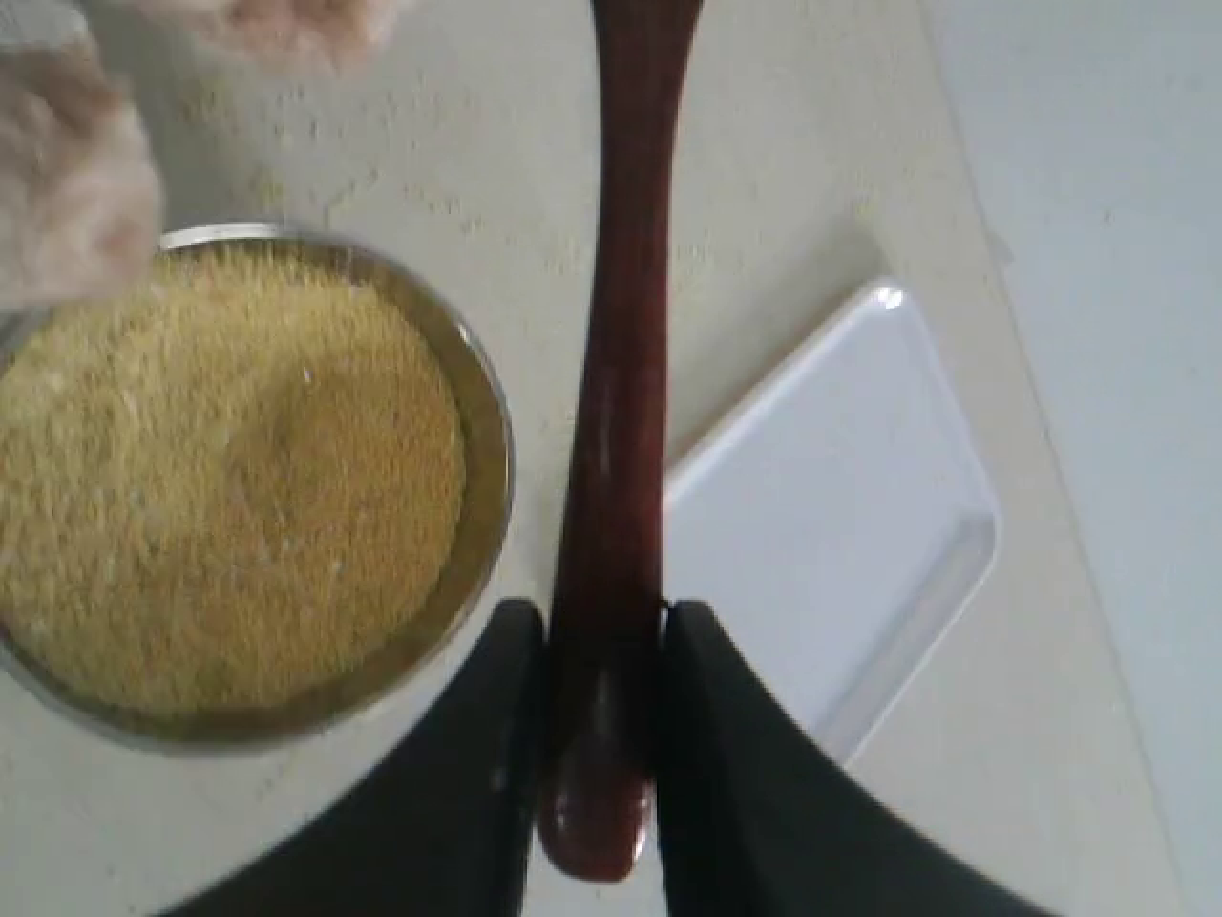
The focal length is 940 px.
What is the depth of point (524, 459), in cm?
35.8
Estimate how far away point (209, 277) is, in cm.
24.3
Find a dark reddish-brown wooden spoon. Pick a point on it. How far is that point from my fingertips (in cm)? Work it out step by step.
Where the fingertips would meet: pixel (602, 669), depth: about 12.0 cm
Dark reddish-brown wooden spoon: pixel (608, 568), depth: about 10.9 cm
Forward = object depth - fingertip depth = 10.9 - 12.0 = -1.1 cm
Right of the fingertips: about 0.1 cm
Down from the fingertips: about -1.5 cm
Straight-line distance = sqrt(forward^2 + right^2 + down^2) = sqrt((-1.1)^2 + 0.1^2 + (-1.5)^2) = 1.9 cm
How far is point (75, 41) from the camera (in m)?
0.17
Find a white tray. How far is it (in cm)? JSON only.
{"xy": [833, 516], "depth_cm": 46.8}
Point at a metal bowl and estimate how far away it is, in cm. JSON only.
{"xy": [312, 711], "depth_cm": 25.2}
